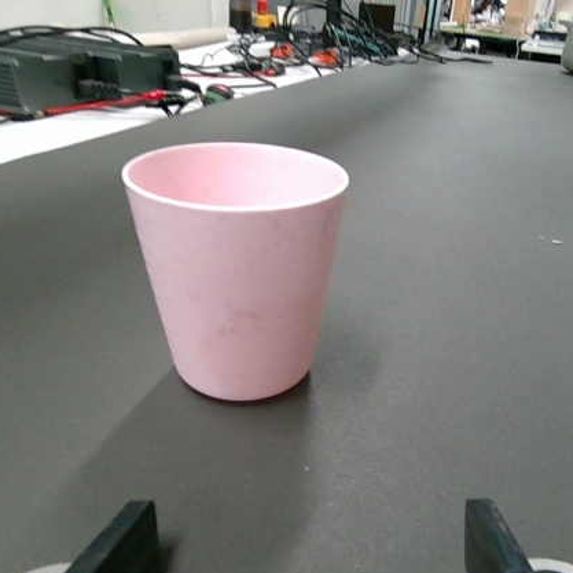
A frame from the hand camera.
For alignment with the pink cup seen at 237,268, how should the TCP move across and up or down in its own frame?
The gripper should go 0.9 in to the left and 3.3 in up.
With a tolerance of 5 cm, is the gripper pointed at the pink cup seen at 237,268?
No
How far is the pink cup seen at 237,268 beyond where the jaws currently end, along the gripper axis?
0.3 in from the fingertips.
